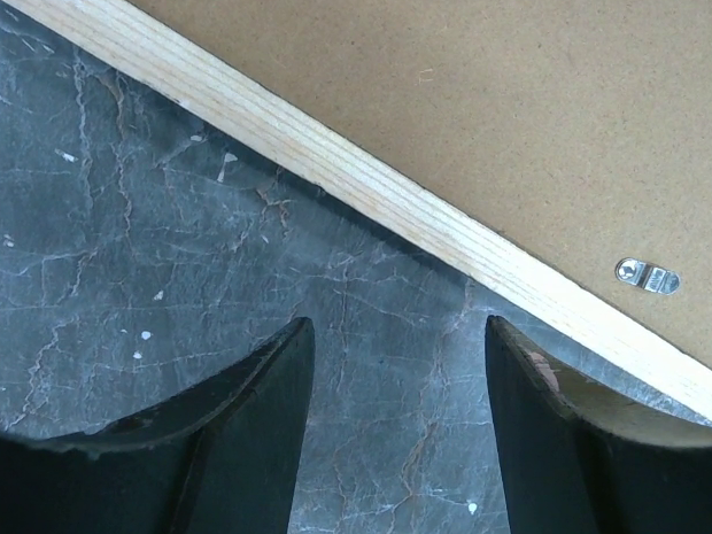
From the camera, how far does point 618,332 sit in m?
0.149

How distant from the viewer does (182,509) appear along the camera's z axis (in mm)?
64

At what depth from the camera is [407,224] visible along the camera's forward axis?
0.445ft

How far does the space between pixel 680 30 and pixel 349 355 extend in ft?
0.461

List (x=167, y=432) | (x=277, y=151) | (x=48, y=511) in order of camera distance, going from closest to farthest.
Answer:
(x=48, y=511)
(x=167, y=432)
(x=277, y=151)

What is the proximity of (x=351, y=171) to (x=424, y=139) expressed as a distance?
2.4 centimetres

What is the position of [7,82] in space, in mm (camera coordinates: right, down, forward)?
(-91, -49, 139)

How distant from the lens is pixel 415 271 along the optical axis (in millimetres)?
160

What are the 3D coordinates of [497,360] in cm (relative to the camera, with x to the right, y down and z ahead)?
(3.6, 2.4, 12.4)

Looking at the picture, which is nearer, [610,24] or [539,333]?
[610,24]

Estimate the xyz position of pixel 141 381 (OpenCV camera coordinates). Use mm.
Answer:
(-67, 36, 164)

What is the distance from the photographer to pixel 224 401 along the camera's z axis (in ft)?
0.290

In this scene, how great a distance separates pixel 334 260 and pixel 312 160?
3.8 cm

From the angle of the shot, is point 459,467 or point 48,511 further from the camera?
point 459,467

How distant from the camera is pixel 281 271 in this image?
157 mm

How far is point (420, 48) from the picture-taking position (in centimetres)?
13.2

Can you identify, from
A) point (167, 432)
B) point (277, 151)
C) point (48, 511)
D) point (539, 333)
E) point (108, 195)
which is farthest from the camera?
point (539, 333)

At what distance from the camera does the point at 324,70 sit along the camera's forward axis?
0.435 ft

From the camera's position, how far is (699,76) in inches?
5.41

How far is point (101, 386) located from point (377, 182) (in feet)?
0.357

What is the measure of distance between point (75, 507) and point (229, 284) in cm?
11.0

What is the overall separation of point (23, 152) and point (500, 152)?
13.2 cm

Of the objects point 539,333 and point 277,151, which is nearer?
point 277,151
